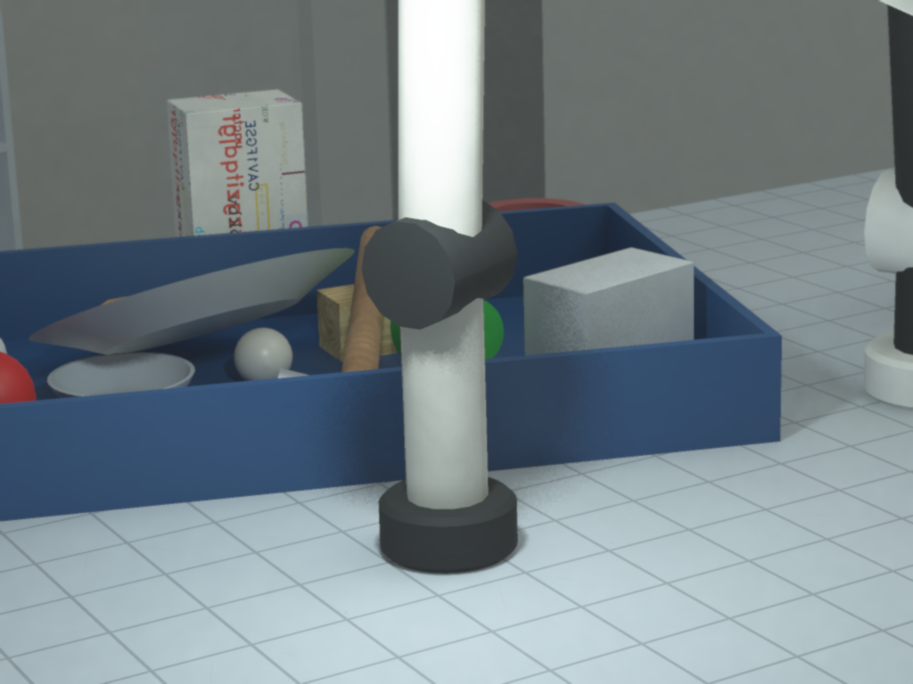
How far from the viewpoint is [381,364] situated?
1670 millimetres

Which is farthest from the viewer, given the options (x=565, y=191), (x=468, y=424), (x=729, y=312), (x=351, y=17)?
(x=565, y=191)

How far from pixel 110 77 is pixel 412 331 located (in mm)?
3251

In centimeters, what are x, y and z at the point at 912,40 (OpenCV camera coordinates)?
(30.2, -20.0, 145.9)

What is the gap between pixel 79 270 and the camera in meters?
1.753

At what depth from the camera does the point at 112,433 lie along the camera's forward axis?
1.388 m

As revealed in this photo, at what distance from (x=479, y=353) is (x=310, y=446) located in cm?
18.8

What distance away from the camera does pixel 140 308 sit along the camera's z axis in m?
1.517

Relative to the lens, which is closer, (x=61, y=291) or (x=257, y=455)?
(x=257, y=455)

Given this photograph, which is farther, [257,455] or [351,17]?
[351,17]

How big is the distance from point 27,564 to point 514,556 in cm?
29.2

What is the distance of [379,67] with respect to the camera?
3494mm

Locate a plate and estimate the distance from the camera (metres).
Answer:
(194, 305), 1.528 metres

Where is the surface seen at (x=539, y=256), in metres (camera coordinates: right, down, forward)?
(0.069, -0.072, 1.832)

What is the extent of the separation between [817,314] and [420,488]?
58.2 centimetres

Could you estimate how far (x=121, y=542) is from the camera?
4.428 feet

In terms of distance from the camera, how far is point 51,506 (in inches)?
54.86

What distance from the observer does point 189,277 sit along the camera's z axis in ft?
5.820

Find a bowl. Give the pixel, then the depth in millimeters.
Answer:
(120, 374), 1623 millimeters
